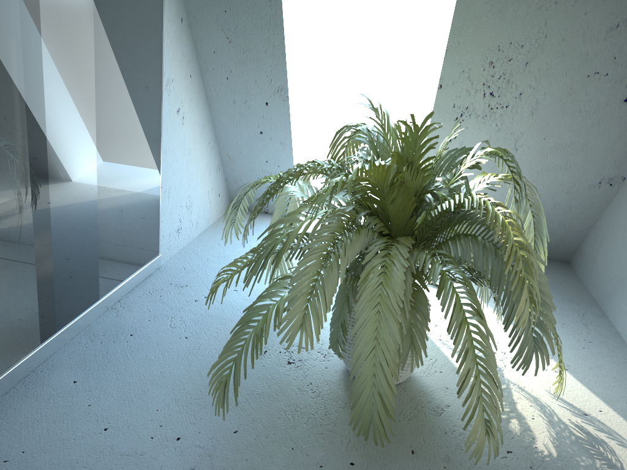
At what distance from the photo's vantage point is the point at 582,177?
256cm

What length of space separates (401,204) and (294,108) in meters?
1.31

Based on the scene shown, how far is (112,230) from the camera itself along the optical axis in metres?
1.97

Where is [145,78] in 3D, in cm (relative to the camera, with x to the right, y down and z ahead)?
(-63, -59, 203)

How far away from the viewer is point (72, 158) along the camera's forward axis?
1.66 metres

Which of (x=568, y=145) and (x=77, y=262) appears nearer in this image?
(x=77, y=262)

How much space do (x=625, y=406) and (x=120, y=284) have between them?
1.85 meters

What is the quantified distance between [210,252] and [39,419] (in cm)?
131

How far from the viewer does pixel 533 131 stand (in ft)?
7.88

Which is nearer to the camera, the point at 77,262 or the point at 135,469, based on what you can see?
the point at 135,469

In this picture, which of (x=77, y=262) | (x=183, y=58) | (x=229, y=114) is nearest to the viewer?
(x=77, y=262)

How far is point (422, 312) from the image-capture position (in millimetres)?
1483

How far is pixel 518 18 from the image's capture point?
1.99 meters

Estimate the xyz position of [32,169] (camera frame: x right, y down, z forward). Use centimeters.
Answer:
(-77, -18, 149)

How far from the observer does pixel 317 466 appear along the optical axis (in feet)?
4.59

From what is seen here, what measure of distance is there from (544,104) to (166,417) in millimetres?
1894

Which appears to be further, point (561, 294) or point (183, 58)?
point (561, 294)

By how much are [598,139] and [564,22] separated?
0.62m

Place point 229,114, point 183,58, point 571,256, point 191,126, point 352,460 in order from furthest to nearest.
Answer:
point 571,256 > point 229,114 > point 191,126 > point 183,58 > point 352,460

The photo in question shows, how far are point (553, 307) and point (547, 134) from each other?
127 centimetres

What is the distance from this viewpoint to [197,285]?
230cm

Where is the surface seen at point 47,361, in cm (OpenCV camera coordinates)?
(-83, 39, 169)

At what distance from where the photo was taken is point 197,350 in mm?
1835
